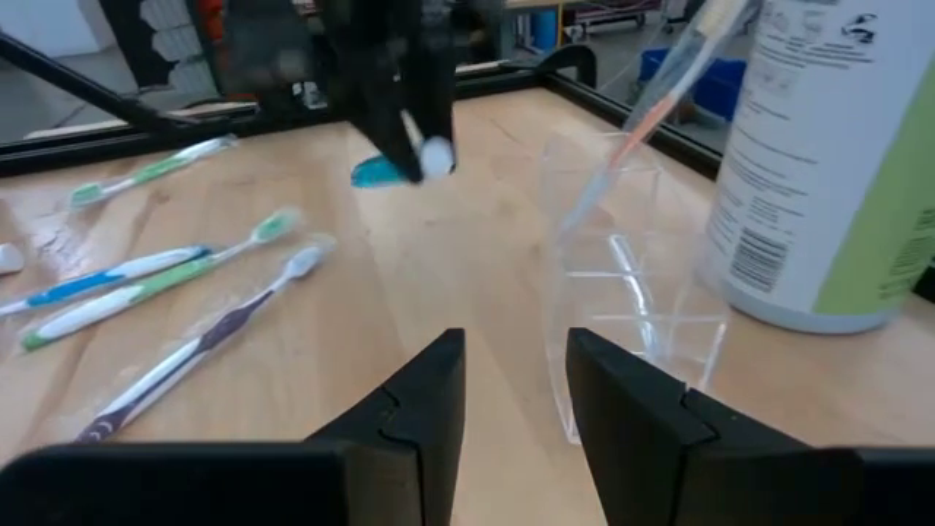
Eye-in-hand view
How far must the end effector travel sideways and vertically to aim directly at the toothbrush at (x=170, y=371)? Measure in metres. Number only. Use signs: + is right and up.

-0.180, -0.093

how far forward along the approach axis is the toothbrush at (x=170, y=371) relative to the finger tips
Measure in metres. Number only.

0.131

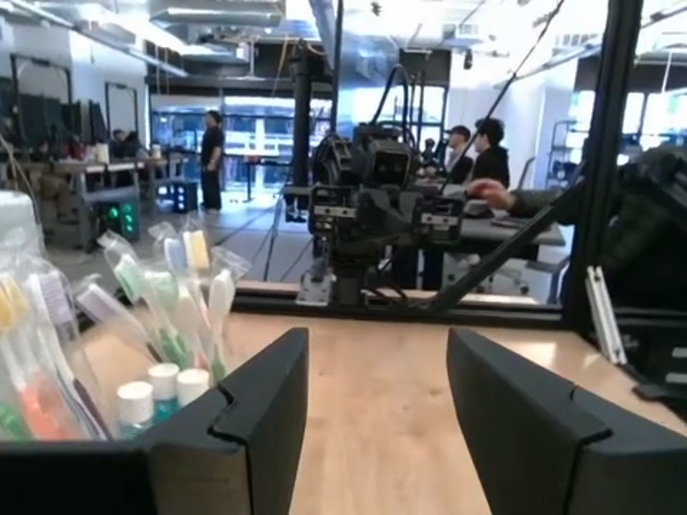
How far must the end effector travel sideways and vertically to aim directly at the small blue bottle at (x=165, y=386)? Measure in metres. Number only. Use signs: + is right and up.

-0.125, -0.133

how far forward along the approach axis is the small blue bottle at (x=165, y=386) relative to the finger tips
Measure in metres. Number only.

0.170

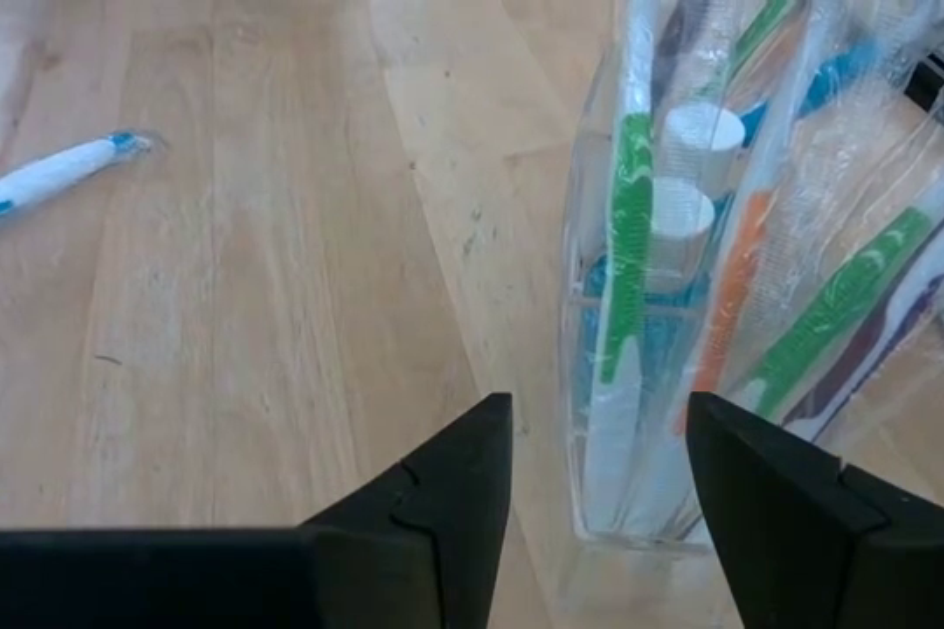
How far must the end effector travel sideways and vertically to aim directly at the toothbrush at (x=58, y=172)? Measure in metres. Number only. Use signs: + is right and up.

-0.241, +0.027

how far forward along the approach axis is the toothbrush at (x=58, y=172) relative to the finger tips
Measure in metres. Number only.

0.177

